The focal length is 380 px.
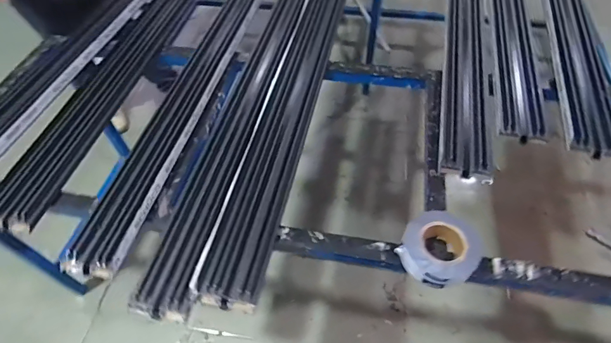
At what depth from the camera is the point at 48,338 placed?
1.511m

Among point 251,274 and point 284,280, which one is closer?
point 251,274

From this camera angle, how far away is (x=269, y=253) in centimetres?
77.5

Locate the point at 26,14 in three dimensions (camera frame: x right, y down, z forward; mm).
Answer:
(-1105, -625, 1518)

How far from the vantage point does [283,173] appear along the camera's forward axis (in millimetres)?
877

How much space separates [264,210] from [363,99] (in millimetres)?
1627

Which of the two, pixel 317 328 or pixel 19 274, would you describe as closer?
pixel 317 328

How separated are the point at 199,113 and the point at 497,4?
1039 mm

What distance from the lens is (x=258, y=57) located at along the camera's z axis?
118.6 cm

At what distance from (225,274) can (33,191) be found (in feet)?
1.673

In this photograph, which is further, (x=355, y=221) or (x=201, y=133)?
(x=355, y=221)

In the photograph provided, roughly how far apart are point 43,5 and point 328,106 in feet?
4.644

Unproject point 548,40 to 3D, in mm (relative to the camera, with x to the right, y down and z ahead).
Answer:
(742, -401, 1167)

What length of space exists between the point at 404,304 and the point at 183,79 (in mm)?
1185

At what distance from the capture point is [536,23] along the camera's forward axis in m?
1.210

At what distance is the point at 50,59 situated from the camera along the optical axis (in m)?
1.239

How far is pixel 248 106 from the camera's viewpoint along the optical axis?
104.8cm

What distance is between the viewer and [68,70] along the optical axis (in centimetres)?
115.6

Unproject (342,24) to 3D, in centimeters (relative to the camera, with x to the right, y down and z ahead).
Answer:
(26.0, -103.4, 268.3)

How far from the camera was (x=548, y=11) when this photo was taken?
4.037ft

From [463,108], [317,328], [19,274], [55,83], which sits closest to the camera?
[463,108]

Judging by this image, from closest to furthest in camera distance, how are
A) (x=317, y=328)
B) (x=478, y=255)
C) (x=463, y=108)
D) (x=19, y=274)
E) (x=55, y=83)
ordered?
(x=478, y=255)
(x=463, y=108)
(x=55, y=83)
(x=317, y=328)
(x=19, y=274)

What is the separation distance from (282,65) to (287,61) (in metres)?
0.028
